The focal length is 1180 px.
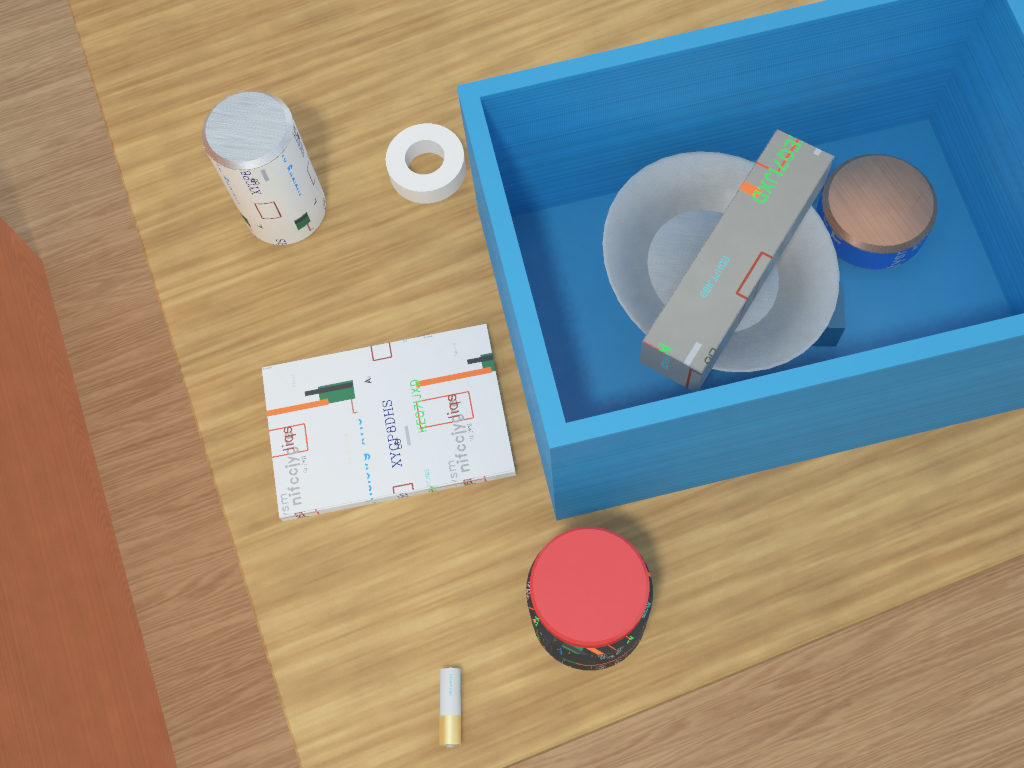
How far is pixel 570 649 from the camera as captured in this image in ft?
2.401

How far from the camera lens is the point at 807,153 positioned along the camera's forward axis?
81.1 centimetres

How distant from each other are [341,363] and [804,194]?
0.357 metres

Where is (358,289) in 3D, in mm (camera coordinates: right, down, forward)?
(-120, -74, 920)

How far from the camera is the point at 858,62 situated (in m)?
0.842

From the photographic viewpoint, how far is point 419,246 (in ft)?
3.054

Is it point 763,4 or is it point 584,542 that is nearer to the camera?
point 584,542

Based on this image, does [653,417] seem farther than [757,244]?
No

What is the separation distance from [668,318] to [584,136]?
165mm

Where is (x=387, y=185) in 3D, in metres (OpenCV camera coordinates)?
(-0.101, -0.161, 0.952)

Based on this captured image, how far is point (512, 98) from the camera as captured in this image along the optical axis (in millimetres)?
786

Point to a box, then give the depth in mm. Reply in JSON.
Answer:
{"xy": [735, 261], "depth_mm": 782}

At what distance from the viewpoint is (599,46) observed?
3.242ft

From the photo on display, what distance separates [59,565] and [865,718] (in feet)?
3.106

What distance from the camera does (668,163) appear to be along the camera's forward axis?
859 millimetres

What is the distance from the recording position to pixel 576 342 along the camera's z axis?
0.890 metres

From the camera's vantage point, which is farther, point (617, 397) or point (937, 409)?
point (617, 397)

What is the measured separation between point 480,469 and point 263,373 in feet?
0.599
